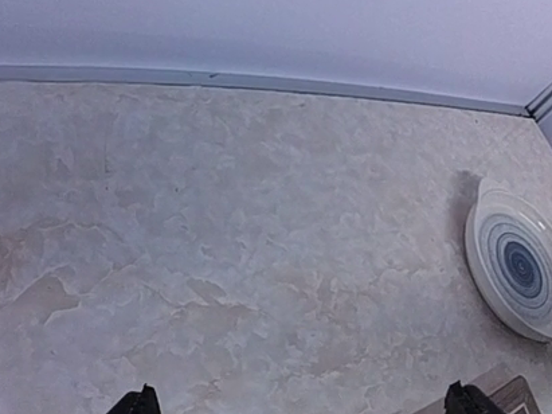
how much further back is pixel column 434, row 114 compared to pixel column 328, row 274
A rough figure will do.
21 centimeters
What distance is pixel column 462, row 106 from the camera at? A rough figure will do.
66 centimeters
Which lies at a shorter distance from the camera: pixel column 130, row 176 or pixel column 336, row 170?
pixel column 130, row 176
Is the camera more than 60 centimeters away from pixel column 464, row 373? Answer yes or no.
no
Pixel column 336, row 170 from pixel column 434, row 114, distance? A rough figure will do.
22 centimeters
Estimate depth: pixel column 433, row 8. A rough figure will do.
50 centimeters
